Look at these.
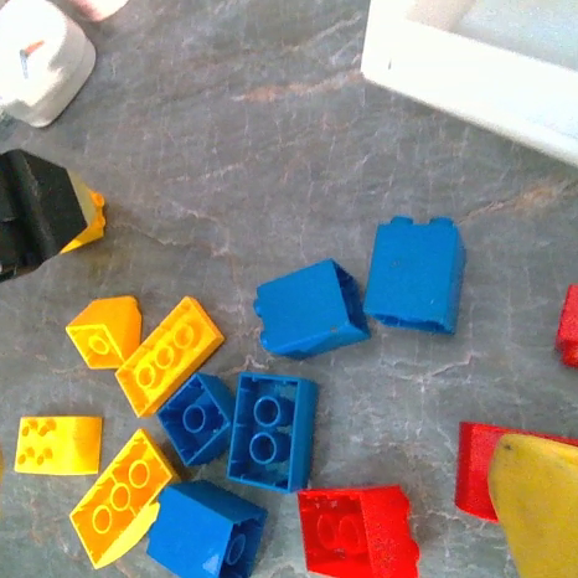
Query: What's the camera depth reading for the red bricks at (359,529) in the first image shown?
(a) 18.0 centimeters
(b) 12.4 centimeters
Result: a
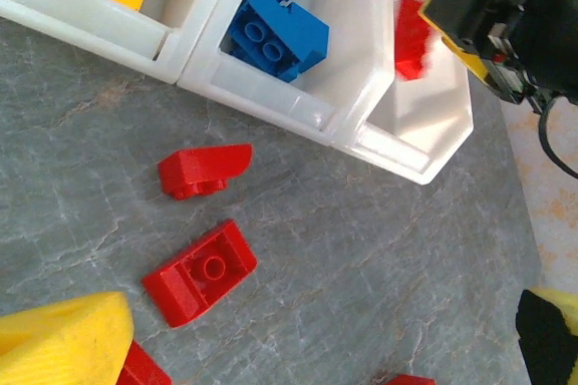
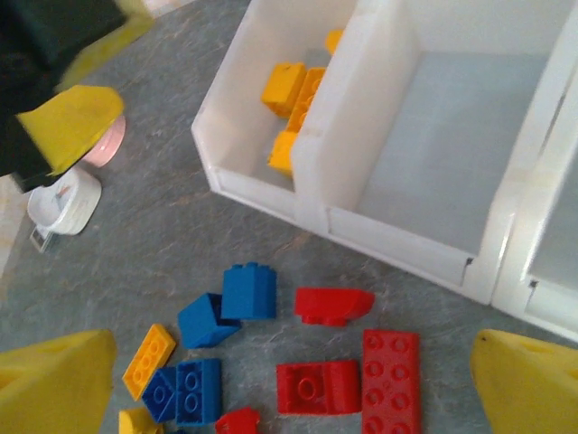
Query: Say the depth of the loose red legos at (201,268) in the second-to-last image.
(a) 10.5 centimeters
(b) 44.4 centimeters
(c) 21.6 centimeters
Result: c
